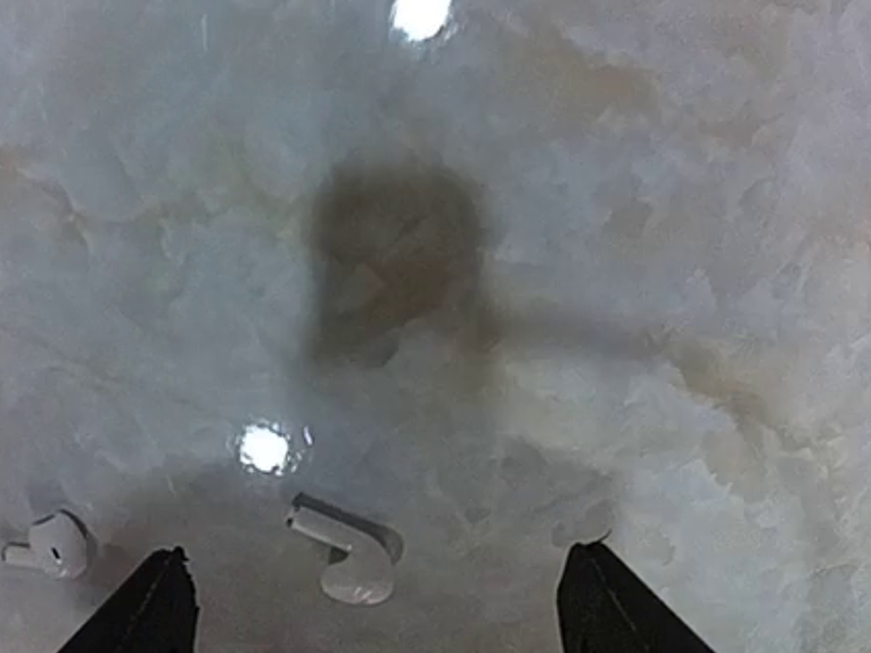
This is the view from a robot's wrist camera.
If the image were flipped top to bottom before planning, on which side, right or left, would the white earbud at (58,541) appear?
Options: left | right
left
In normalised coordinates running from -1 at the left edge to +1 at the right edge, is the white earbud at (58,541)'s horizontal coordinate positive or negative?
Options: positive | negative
negative
